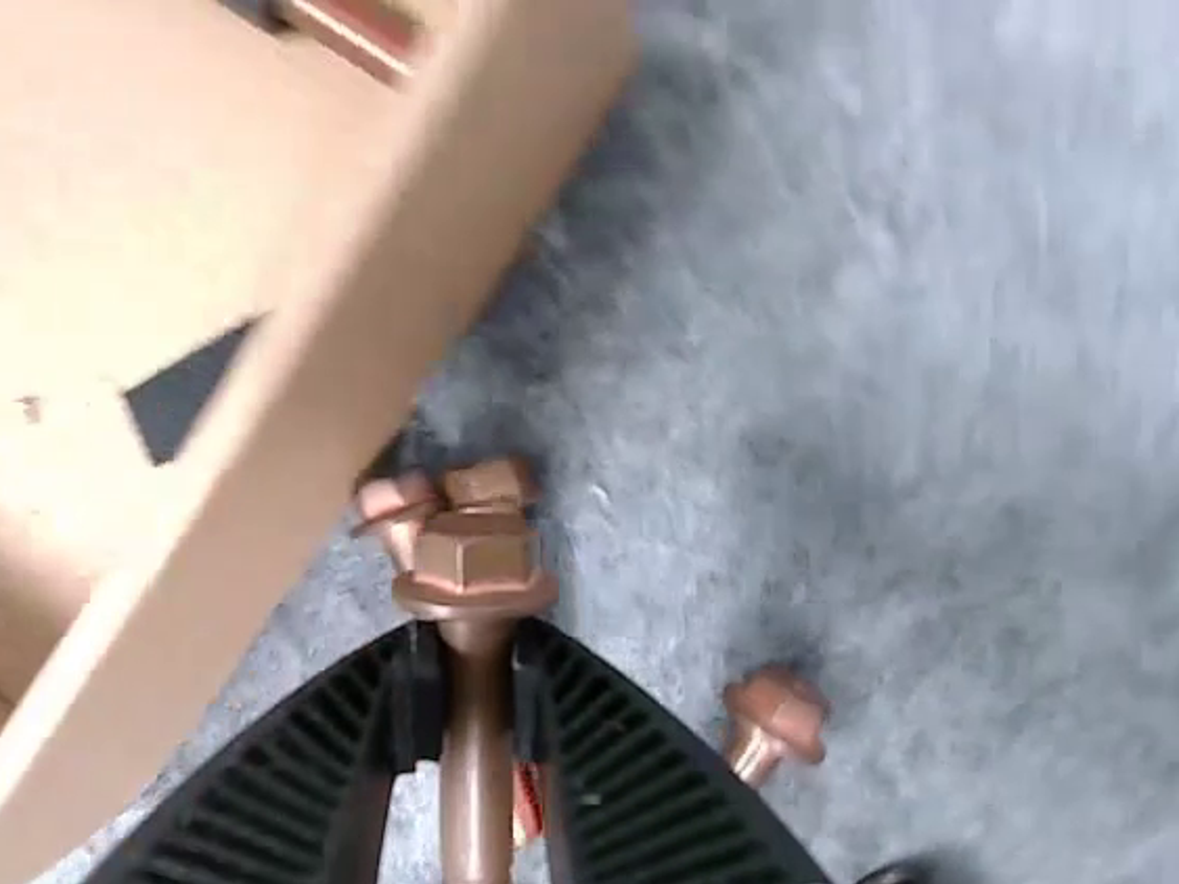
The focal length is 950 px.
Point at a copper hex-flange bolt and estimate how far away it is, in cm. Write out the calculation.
Pixel: (780, 711)
Opposite edges: (728, 738), (825, 701)
Span in pixels = √((825 - 728)² + (738 - 701)²) = 104 px
Actual span ≈ 1.9 cm
Distance = focal length · actual span / span in pixels = 950 · 1.9 / 104 = 17.4 cm
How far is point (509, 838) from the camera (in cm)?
13.7
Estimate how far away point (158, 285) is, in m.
0.194
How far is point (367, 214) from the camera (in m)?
0.118
